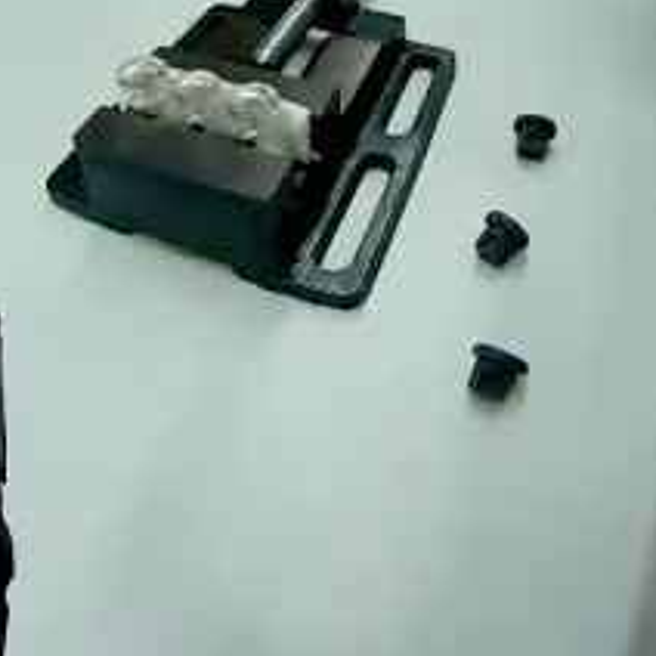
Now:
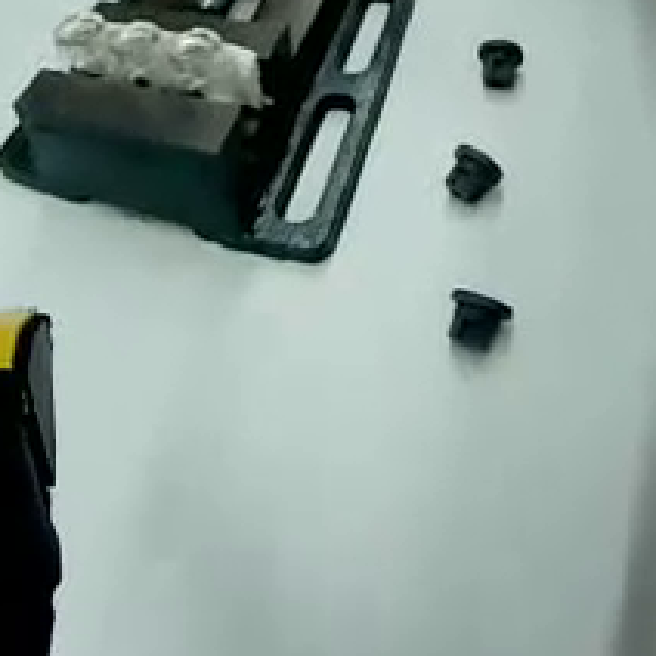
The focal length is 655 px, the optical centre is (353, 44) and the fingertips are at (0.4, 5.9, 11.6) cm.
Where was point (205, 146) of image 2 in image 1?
[255, 194]
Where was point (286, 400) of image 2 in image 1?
[309, 434]
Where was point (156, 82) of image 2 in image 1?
[211, 128]
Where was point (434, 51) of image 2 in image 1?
[472, 120]
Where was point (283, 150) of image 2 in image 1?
[324, 202]
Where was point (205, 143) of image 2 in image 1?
[254, 191]
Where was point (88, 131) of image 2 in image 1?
[139, 167]
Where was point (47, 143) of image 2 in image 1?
[99, 174]
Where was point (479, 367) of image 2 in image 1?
[495, 416]
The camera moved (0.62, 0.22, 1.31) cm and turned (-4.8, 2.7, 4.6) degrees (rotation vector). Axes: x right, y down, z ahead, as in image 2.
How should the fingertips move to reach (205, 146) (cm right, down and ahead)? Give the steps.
Match in image 1: (255, 194)
Lens distortion: small
Without the rotation = (255, 194) rotated by (4.8, -2.7, -4.6) degrees = (235, 147)
Shift in x = 235 - 205 = 30 px
Pixels from centre = 235 - 353 = -118 px
Depth = (focal length × move right - pixels from centre × move ahead) / shift = (655 × 0.62 - (-118) × 1.31) / 30 = (406.1 - (-154.58)) / 30 = 560.68 / 30 = 18.7 cm
Right of the camera = (x - centre x) × depth / focal length = (205 - 353) × 18.7 / 655 = -4.2 cm
Down from the camera = (y - centre y) × depth / focal length = (146 - 44) × 18.7 / 655 = 2.9 cm
From the fingertips = (right, down, depth) - fingertips = (-4.2, 2.9, 18.7) - (0.4, 5.9, 11.6) = (-4.6, -3.0, 7.1) cm
Would the fingertips close on that exact spot? no
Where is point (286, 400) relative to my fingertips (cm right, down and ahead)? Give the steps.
Match in image 1: (309, 434)
Lens distortion: too large to triangulate
Estimated depth ≈ 16.2 cm
Right of the camera ≈ -1.9 cm
Down from the camera ≈ 9.9 cm
From the fingertips = (right, down, depth) - fingertips = (-1.9, 9.9, 16.2) - (0.4, 5.9, 11.6) = (-2.3, 4.0, 4.6) cm
Would the fingertips close on that exact spot? no
